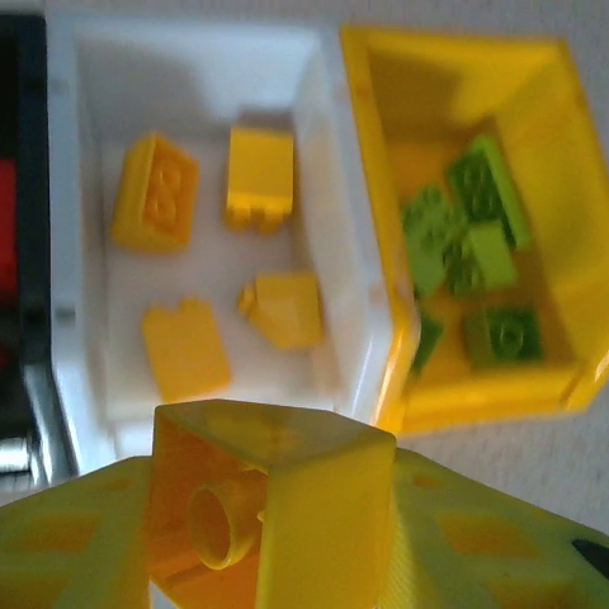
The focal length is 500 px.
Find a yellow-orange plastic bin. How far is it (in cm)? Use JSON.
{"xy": [428, 91], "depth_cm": 25.2}
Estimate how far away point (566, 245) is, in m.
0.239
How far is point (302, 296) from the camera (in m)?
0.228
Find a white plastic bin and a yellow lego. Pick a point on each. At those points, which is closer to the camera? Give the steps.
White plastic bin: at (128, 76), depth ~ 21.8 cm
Yellow lego: at (261, 155), depth ~ 24.3 cm
Compare the depths: 21.8 < 24.3
Closer: white plastic bin
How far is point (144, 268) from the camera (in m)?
0.250
